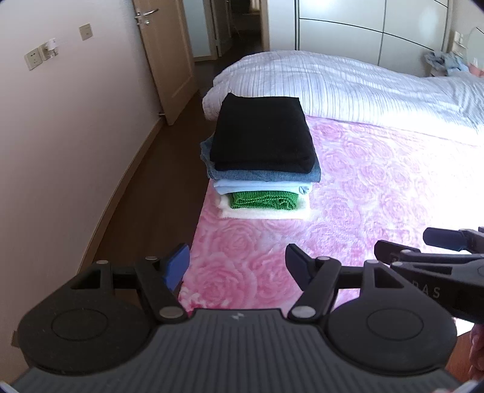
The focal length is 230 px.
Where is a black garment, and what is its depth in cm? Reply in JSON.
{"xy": [259, 133], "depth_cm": 47.6}
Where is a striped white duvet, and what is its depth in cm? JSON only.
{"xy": [341, 89], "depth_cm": 77.2}
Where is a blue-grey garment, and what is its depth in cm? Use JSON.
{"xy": [313, 176], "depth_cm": 46.0}
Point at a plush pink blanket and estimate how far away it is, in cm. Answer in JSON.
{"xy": [389, 184], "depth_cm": 59.2}
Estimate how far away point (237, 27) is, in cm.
313.9
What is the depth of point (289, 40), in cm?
169.9
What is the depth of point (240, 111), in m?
0.524
